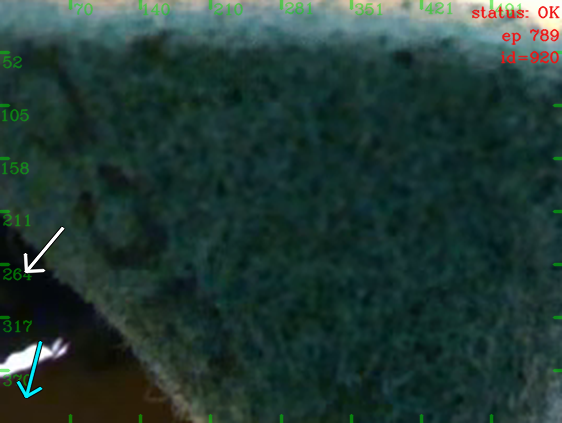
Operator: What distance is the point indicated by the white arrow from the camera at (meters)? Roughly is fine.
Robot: It's roughly 0.09 m from the lens.
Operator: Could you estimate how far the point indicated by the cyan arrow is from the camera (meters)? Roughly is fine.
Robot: It's 0.10 m away.
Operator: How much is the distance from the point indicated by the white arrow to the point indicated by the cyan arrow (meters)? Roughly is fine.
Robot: That's roughly 0.02 m.
